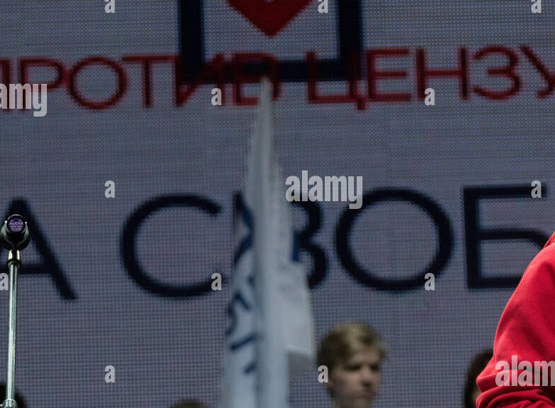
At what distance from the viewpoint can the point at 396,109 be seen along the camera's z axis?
1160 cm

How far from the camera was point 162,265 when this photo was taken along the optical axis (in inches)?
444

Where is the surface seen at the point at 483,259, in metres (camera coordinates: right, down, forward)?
(0.87, 0.23, 11.19)

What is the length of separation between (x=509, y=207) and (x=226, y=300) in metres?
1.26

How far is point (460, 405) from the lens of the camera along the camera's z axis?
1074 cm

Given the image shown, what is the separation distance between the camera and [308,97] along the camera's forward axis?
38.1ft

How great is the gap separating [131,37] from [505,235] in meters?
1.93

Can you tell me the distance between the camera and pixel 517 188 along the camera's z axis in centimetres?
1130

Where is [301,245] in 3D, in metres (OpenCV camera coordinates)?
(0.10, 0.18, 11.21)

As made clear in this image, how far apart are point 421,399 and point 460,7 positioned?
1.91m

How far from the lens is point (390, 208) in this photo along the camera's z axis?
11290mm

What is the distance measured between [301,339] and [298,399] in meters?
0.26

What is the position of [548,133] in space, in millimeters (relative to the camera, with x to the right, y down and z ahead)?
(1171, -306, 11460)

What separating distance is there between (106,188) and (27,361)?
891 millimetres

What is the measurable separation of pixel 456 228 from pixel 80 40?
6.29ft

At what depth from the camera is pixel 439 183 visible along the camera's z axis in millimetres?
11319

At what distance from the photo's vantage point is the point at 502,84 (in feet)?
38.0

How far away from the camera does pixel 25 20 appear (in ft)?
38.6
